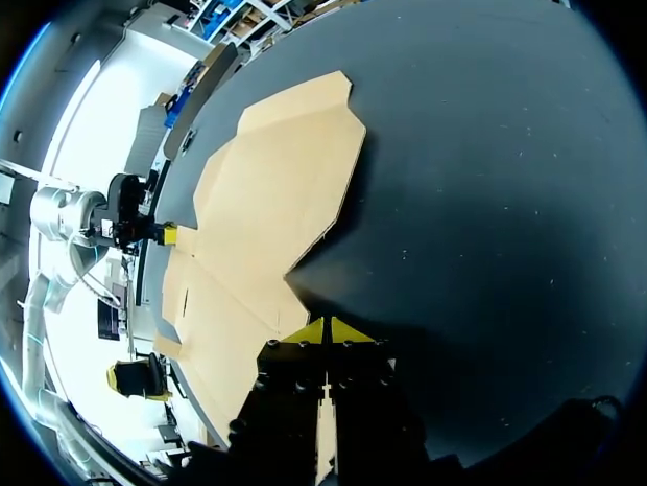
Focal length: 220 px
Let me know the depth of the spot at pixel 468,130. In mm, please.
90 mm

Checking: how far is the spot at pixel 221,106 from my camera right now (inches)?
16 in

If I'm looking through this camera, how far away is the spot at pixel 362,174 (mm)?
127 mm

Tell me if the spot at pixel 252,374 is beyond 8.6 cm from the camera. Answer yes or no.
yes

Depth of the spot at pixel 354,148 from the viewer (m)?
0.12 m

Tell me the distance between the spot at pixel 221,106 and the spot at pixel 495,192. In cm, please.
54 cm

